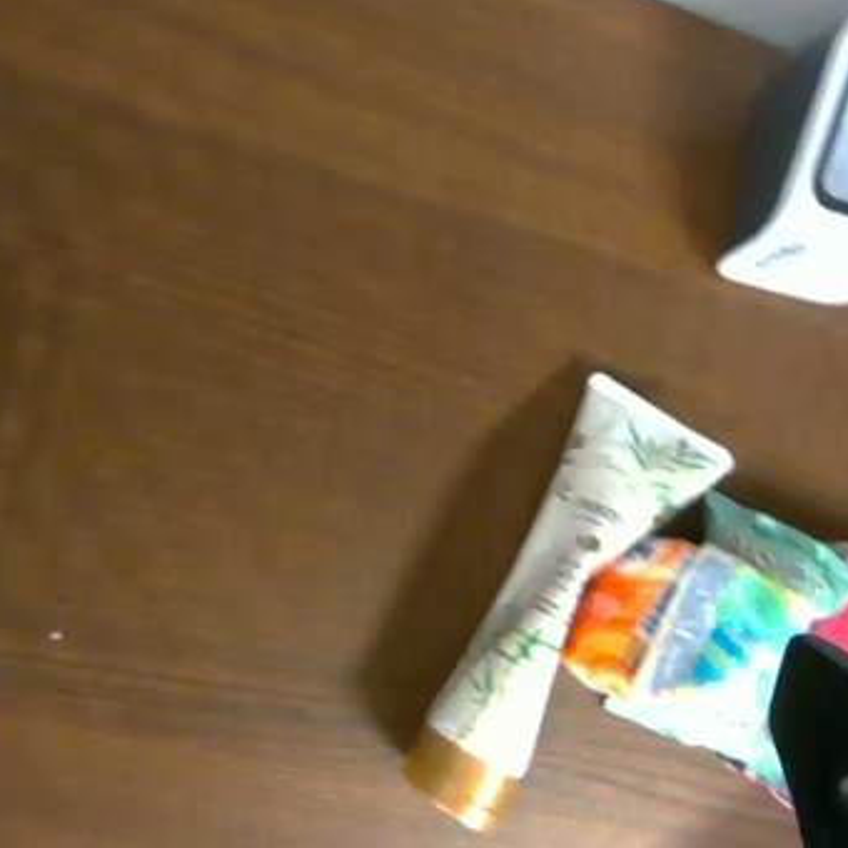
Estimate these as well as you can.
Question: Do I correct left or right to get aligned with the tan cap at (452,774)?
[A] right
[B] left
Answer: A

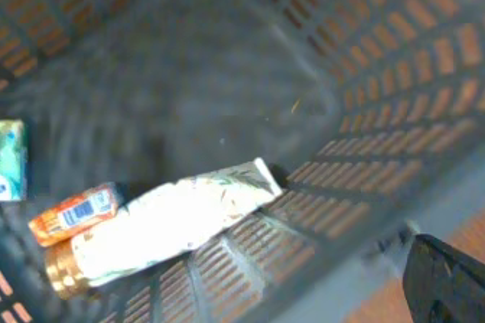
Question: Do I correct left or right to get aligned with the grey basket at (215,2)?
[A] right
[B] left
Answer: A

